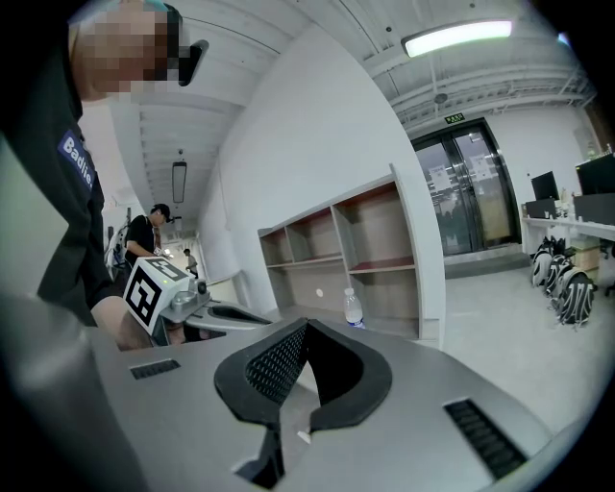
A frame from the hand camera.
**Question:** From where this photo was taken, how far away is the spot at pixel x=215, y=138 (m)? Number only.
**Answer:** 1.520

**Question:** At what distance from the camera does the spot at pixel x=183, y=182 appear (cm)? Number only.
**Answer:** 163.9

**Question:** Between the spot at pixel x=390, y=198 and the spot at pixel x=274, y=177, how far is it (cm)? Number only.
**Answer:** 76.4

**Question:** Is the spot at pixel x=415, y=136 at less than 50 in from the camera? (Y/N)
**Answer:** N

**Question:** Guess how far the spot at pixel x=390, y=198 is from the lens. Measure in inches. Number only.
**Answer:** 19.9

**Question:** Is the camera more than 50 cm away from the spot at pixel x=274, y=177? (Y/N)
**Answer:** Y

